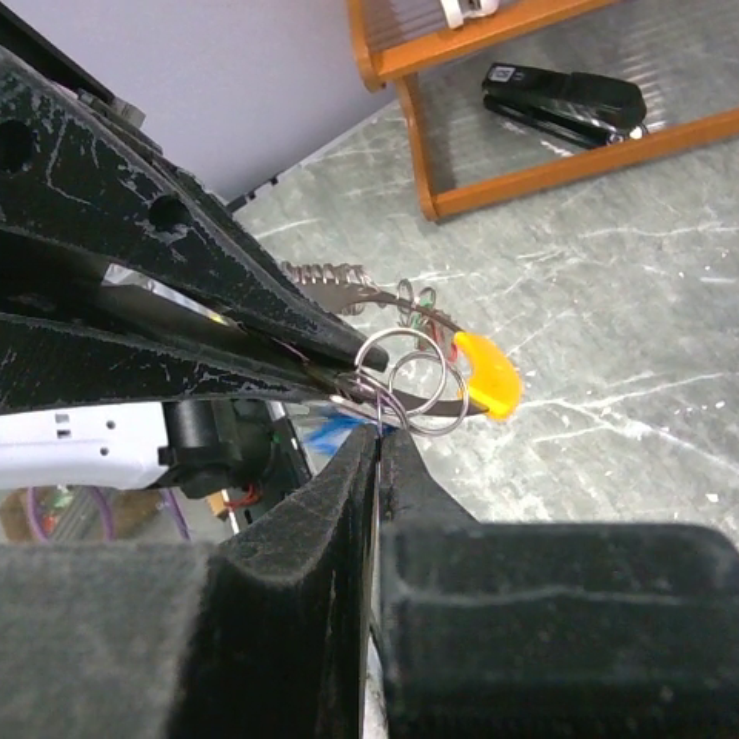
Determine the physical width of the black stapler. In centimetres, please. Format: JSON
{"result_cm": 5.5}
The yellow-tagged key near column 493, row 384 from the black stapler near column 591, row 111, distance in centimetres? Format: JSON
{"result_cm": 38.4}
Which lies at a shorter distance from the camera: the yellow-tagged key near column 493, row 384 or the black stapler? Format: JSON
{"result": "yellow-tagged key"}
Estimate the camera's range to the wooden rack near column 397, row 62. In centimetres, please. Format: JSON
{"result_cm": 42.6}
